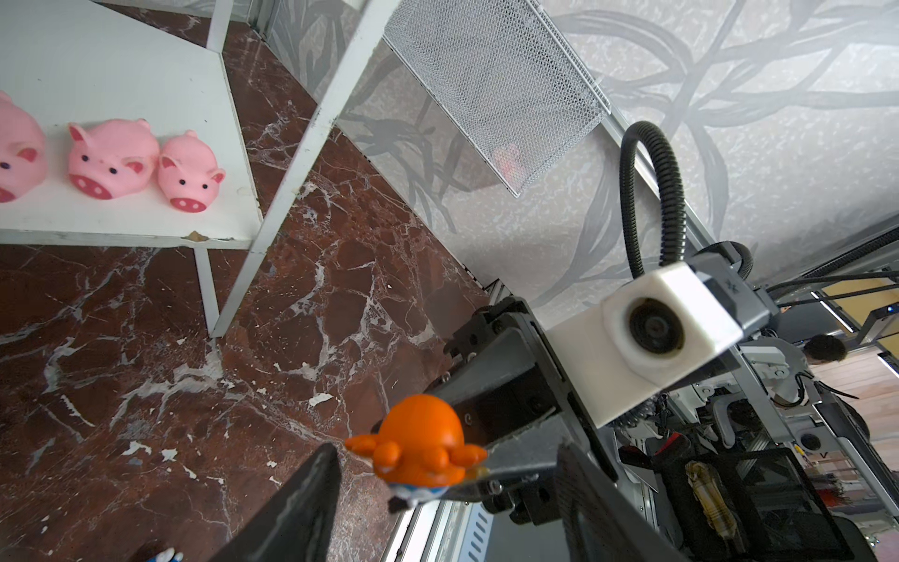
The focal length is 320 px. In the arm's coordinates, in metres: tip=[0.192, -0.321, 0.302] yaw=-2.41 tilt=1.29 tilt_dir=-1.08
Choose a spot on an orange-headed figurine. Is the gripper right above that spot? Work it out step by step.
Orange-headed figurine: at (423, 457)
Going straight down, the gripper lands at: (445, 461)
Gap right in the picture ≈ -0.011 m
Gap up in the picture ≈ -0.001 m
Picture right, in the arm's axes = (cos(yaw), sin(yaw)) = (cos(-2.41), sin(-2.41)) = (-0.744, -0.668)
Picture up, in the arm's axes = (-sin(yaw), cos(yaw)) = (0.668, -0.744)
Move = gap right × picture right + gap up × picture up = -0.011 × (-0.744, -0.668) + (-0.001) × (0.668, -0.744) = (0.008, 0.008) m
New position = tip + move = (0.192, -0.321) + (0.008, 0.008) = (0.200, -0.313) m
Length of the move = √(0.008² + 0.008²) = 0.011 m
Lined up (within 0.02 m)? 0.011 < 0.02, so yes
